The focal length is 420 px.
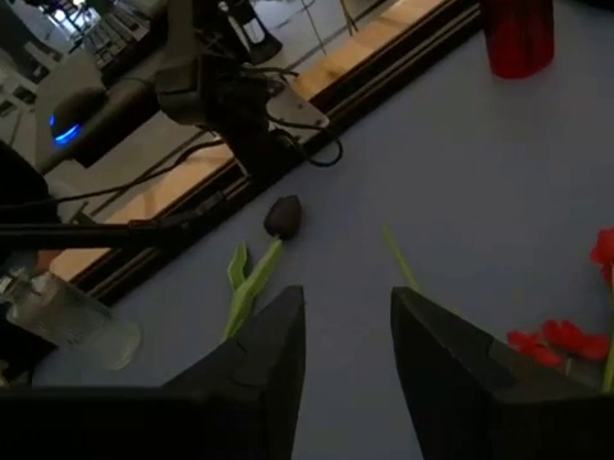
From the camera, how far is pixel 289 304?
92 mm

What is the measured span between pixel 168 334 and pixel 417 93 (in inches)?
14.57

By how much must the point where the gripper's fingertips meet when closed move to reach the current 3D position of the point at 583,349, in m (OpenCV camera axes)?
(0.147, 0.050, 0.126)

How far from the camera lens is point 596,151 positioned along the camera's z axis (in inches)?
12.62

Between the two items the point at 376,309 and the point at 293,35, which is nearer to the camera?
the point at 376,309

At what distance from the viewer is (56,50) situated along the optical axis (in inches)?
124.68

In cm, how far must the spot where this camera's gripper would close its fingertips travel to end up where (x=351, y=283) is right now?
24.6

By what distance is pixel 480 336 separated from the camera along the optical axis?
0.076 meters

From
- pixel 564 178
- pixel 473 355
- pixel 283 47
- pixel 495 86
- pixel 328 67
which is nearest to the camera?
pixel 473 355

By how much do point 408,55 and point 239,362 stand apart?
50.4cm

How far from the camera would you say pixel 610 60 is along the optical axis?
369 mm

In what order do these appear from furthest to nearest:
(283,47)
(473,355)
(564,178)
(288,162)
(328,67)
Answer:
(283,47) > (328,67) > (288,162) > (564,178) > (473,355)

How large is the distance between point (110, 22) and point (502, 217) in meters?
1.000

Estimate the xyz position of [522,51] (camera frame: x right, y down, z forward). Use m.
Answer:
(0.205, -0.169, 0.390)

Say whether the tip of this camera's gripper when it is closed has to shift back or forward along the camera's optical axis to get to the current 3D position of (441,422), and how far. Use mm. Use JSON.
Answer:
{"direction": "back", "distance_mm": 34}

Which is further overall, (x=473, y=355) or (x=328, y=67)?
(x=328, y=67)

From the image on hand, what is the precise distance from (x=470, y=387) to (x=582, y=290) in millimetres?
254

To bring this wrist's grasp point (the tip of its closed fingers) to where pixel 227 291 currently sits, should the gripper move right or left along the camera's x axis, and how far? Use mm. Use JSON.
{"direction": "left", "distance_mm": 91}

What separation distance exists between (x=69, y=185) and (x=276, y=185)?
1.514 ft

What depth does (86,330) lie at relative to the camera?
39.3 cm

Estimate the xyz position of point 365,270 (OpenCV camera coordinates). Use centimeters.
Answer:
(5.0, 3.4, 35.4)

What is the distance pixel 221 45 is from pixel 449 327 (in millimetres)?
404

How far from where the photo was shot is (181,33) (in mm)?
390

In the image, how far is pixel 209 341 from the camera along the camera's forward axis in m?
0.384

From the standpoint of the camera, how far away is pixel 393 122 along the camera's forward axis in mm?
453

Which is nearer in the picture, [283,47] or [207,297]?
[207,297]

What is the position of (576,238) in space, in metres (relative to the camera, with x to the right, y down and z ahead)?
(0.189, 0.006, 0.288)
